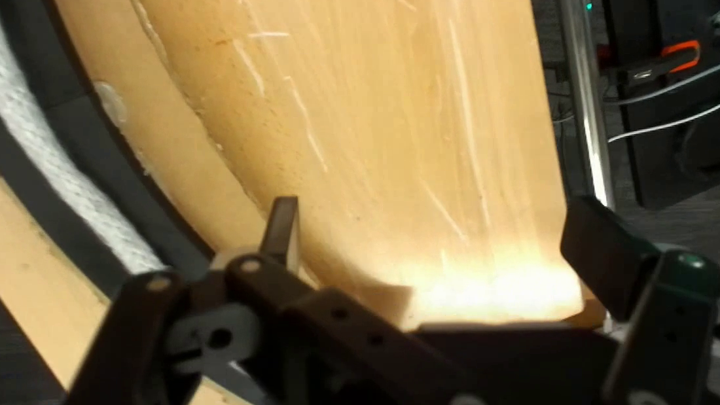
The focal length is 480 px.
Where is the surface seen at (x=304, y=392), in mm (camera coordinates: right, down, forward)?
(-11, 38, 97)

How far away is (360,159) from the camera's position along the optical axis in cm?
37.5

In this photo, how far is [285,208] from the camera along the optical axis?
0.488ft

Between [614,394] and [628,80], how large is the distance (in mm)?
522

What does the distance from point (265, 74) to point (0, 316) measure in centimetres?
130.5

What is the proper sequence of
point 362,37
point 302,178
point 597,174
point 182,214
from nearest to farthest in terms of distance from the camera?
point 182,214 < point 362,37 < point 302,178 < point 597,174

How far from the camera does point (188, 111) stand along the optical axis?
11.41 inches

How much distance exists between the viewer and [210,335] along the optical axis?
0.106 meters

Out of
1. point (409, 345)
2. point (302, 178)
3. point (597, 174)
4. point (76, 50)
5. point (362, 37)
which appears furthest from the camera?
point (597, 174)

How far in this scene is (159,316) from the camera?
9.5cm

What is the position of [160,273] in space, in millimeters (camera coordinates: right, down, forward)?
(-46, 16, 109)

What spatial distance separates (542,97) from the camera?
0.385 meters

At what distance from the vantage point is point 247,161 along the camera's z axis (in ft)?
1.180

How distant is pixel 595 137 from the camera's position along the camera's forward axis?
0.435m

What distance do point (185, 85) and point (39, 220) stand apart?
0.127 meters

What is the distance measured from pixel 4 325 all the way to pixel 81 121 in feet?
4.299

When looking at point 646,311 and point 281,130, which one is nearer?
point 646,311

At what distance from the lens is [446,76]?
36.5cm

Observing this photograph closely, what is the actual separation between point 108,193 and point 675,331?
27.9cm

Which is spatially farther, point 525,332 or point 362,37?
point 362,37

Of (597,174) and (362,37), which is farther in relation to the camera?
(597,174)

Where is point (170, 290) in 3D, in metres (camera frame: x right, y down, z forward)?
(-0.041, 0.019, 0.103)

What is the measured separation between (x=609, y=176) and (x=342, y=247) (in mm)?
264
